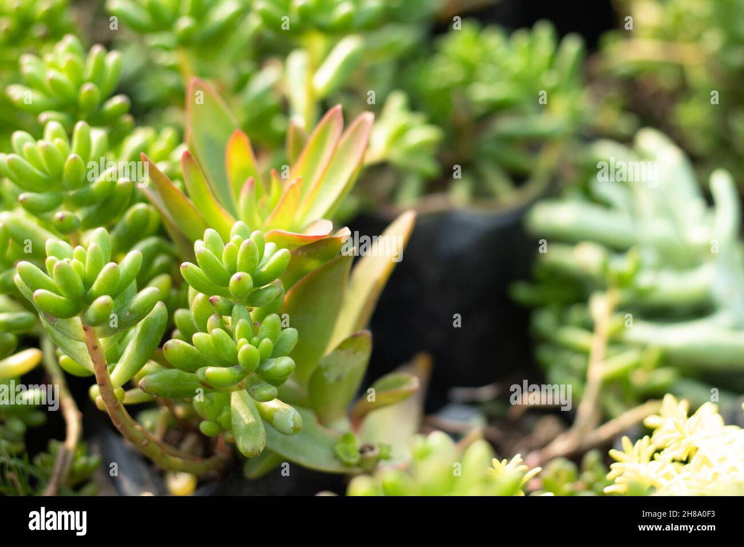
Depth-wise, which is further back, the cluster of bean-shaped leaves @ <233, 340> or the shaded leaf @ <371, 281>?

The shaded leaf

What's the distance from my viewpoint to the succulent stem @ <68, 419> (inches)? No need to be exact.

Approx. 13 inches

What's the distance between the spot at pixel <64, 59> and the succulent stem @ <68, 419> (inches)? No need to be exact.

Approx. 4 inches

How far off is the rosette of pointed leaves @ <307, 274> from whoever took this picture (inches)? No need to be exact.

Approx. 12 inches

Checking: how far is the spot at pixel <64, 59> from my camera right now (inches)? No need to be exact.

Approx. 13 inches

Distance between the spot at pixel <88, 310> and the shaded leaf @ <371, 281> please
I need it in inches. No need to be exact.

Approx. 3 inches

what's the real distance the spot at pixel <309, 397> to the cluster of bean-shaped leaves @ <233, 340>
I need it in inches. No need to be exact.

Approx. 2 inches

